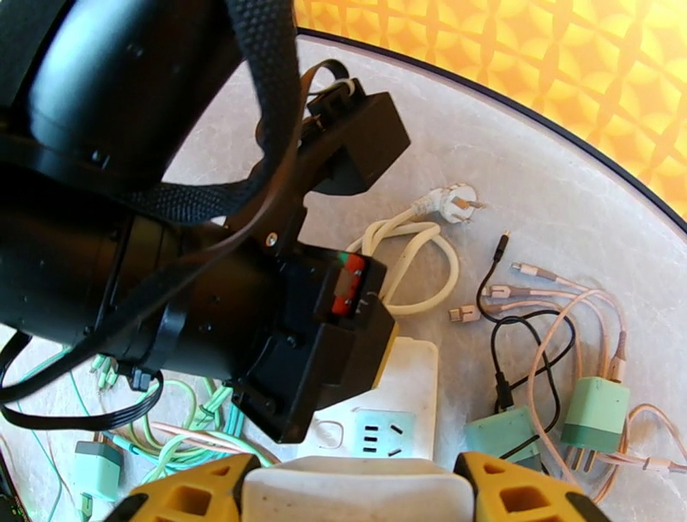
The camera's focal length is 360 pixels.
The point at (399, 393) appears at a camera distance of 20 cm.
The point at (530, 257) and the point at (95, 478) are 38 cm apart.
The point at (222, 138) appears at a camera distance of 36 cm.
